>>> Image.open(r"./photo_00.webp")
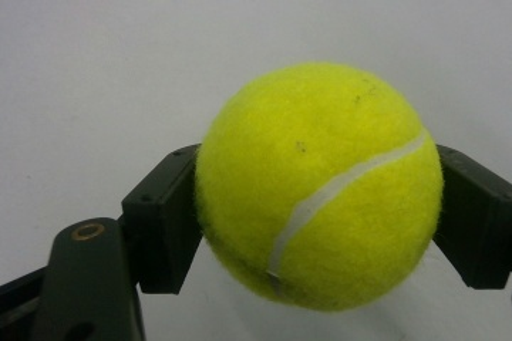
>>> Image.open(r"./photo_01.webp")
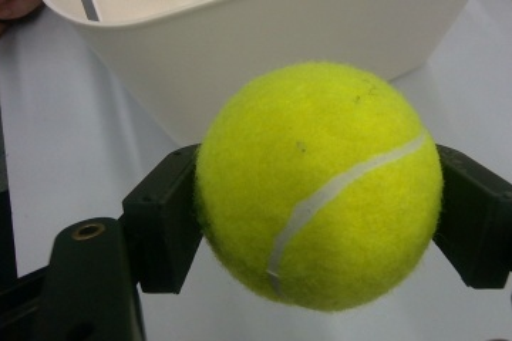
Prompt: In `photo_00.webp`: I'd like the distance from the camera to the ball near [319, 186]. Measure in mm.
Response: Close to 64 millimeters.

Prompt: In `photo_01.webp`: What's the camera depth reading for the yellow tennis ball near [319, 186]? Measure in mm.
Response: Somewhere near 64 millimeters.

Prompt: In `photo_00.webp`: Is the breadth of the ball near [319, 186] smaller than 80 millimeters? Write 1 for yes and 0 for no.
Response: 1

